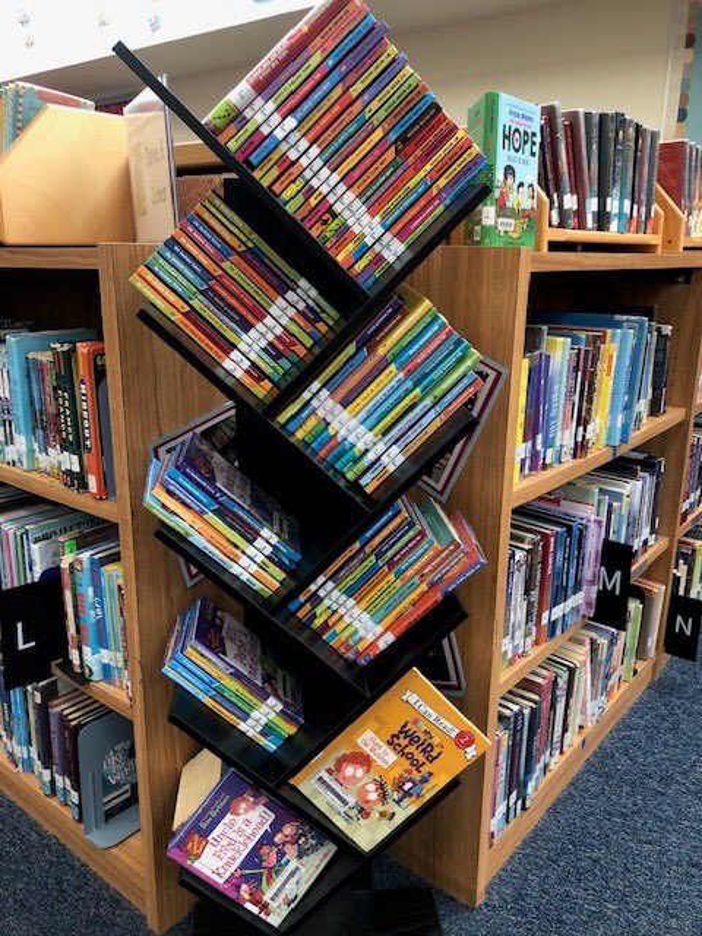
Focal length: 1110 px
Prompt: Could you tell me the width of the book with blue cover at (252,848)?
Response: 0.15 m

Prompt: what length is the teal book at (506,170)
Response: 0.21 m

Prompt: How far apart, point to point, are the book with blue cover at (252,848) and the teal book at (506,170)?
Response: 1.00 m

